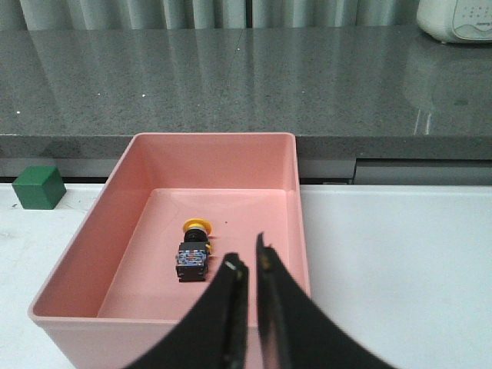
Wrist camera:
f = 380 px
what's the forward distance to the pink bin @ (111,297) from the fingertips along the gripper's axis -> 0.269 m
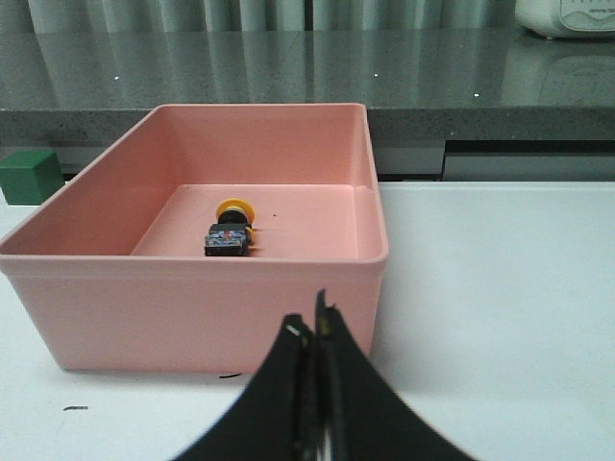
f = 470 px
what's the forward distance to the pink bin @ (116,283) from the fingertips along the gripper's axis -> 0.155 m
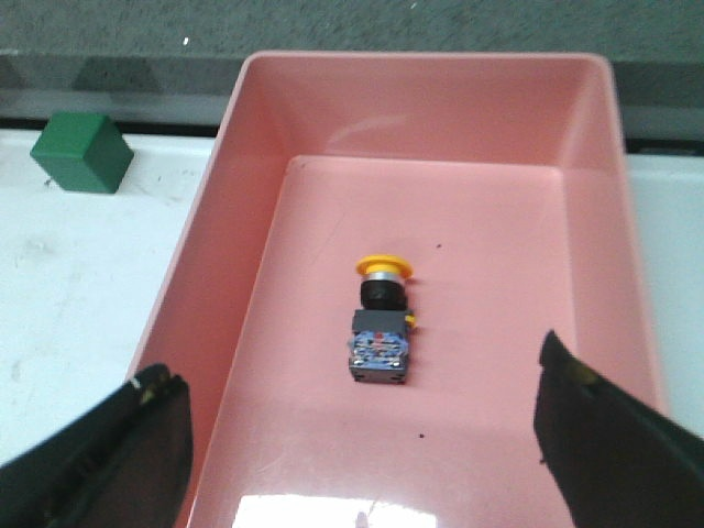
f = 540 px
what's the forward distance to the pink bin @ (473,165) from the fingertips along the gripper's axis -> 0.328 m
